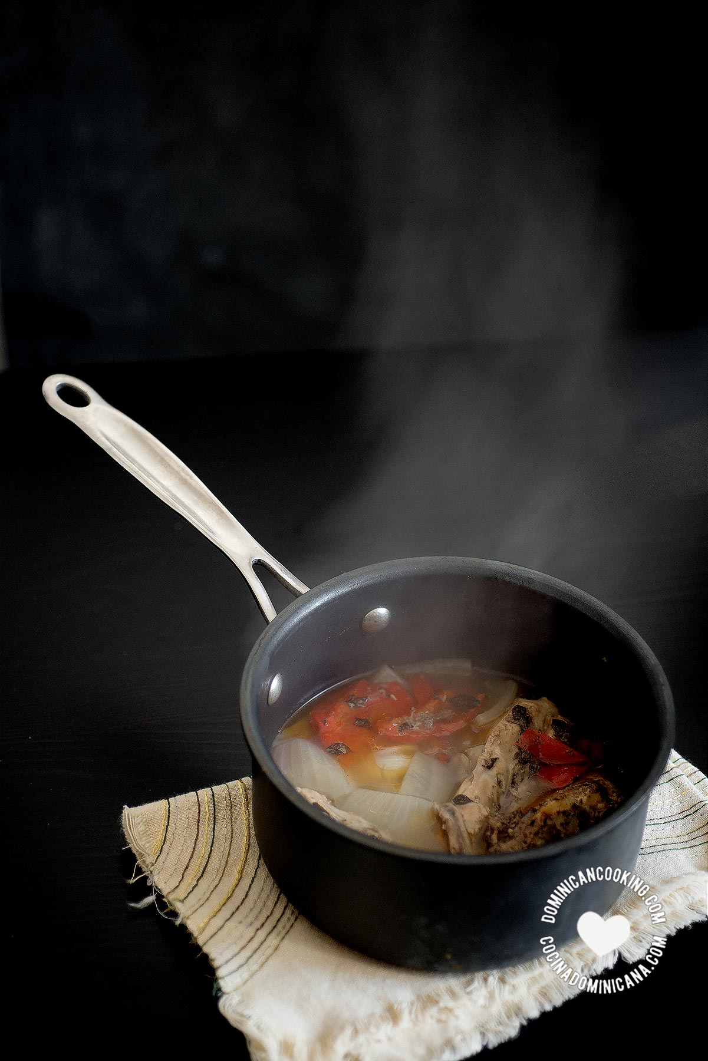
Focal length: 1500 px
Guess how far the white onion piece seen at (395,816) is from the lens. ~24.3 inches
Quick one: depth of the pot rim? ~26.2 inches
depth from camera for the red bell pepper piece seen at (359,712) ~26.8 inches
